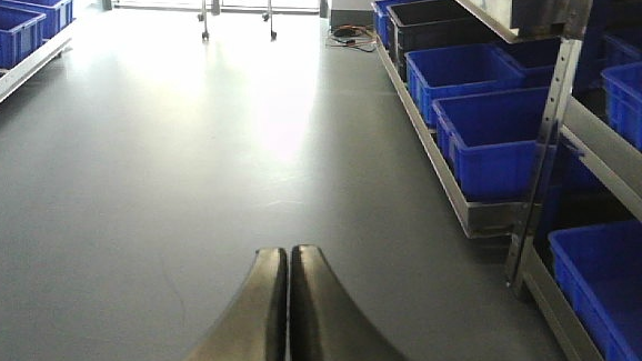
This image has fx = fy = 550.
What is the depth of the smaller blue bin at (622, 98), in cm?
103.7
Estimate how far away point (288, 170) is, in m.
2.084
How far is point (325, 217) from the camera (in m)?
1.807
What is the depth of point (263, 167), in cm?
211.2
